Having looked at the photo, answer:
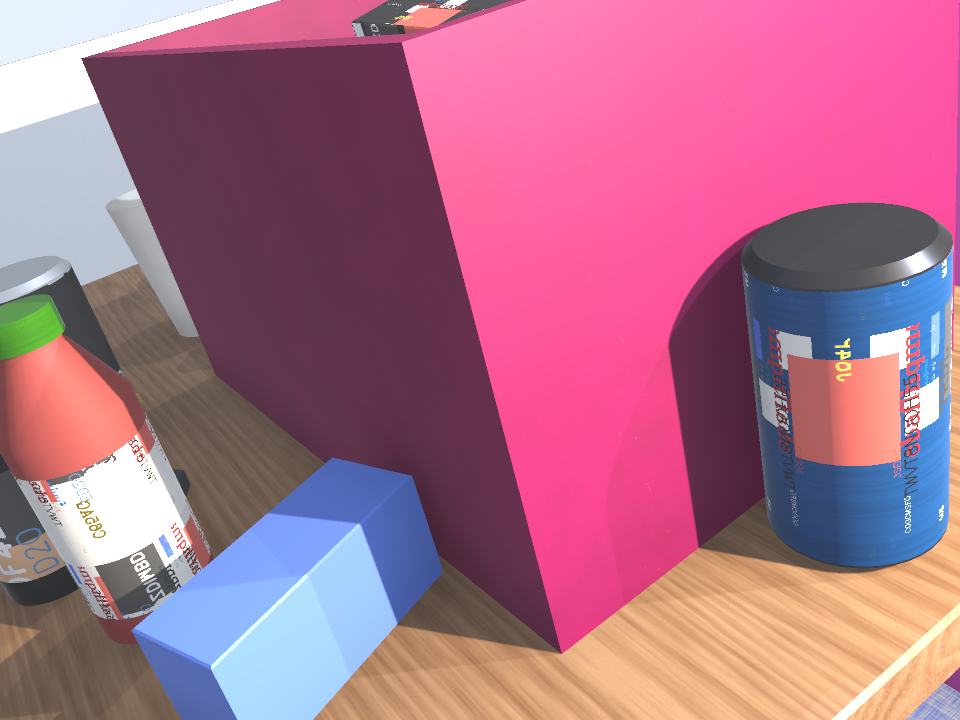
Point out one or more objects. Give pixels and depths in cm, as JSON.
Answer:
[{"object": "bottle", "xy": [93, 470], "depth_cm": 34.7}, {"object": "block", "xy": [295, 599], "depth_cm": 31.0}]

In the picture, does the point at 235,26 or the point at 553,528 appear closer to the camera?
the point at 553,528

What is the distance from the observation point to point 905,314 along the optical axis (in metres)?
0.27

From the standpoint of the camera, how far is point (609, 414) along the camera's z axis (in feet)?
1.00

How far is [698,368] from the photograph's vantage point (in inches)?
12.86

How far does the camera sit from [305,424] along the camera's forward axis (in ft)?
1.57

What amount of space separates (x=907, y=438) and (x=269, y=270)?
0.27m

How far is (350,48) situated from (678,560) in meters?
0.23

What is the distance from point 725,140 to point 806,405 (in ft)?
0.31

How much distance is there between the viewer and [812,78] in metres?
0.32

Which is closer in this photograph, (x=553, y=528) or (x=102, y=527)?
(x=553, y=528)

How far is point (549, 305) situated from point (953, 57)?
0.23m

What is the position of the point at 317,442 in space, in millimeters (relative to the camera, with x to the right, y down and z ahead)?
(-88, 45, 474)

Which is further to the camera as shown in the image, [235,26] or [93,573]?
[235,26]

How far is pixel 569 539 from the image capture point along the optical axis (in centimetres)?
31.0

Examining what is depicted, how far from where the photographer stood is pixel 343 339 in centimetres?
36.4

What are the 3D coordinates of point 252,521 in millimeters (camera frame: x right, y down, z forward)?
(-116, 82, 448)

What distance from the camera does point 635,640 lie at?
322 millimetres
